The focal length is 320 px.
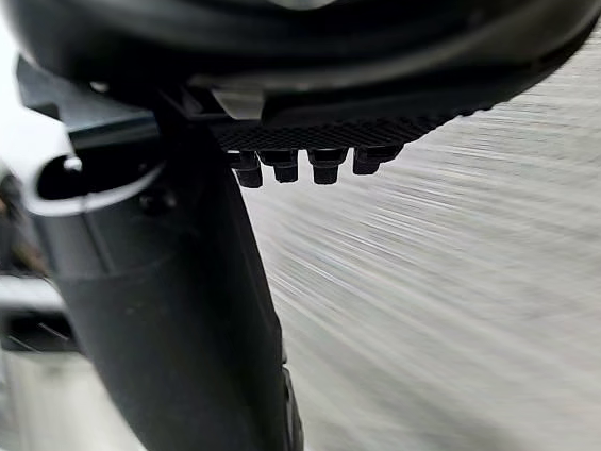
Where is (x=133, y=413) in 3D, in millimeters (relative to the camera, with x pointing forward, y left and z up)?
(60, 32, -36)

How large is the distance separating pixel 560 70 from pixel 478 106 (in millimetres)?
310

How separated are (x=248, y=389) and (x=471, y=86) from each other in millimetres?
70

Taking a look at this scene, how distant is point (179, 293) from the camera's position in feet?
0.171

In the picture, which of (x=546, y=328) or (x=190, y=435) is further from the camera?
(x=546, y=328)

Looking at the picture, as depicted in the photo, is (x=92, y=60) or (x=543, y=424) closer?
(x=92, y=60)

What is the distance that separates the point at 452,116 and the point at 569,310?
348 millimetres

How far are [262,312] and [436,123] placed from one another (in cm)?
5.7

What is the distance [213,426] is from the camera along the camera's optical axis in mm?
63

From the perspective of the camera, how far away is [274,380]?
0.227 feet

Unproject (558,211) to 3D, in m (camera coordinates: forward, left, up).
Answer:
(0.302, -0.241, 0.013)

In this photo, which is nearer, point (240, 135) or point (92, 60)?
point (92, 60)

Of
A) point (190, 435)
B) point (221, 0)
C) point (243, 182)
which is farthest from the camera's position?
point (243, 182)

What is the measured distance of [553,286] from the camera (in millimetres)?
315

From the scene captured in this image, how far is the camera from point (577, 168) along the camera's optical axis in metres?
0.286

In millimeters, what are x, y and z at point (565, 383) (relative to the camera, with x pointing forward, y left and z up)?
(318, -268, -160)

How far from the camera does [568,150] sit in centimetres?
28.8

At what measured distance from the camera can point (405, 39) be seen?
0.049 m

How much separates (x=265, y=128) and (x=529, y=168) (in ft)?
1.095

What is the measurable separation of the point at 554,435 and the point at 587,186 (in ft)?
0.863

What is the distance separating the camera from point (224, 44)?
0.046m

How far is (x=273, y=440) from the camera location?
0.069 meters

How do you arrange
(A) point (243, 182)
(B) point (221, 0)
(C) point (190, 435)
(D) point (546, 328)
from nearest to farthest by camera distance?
(B) point (221, 0), (C) point (190, 435), (A) point (243, 182), (D) point (546, 328)
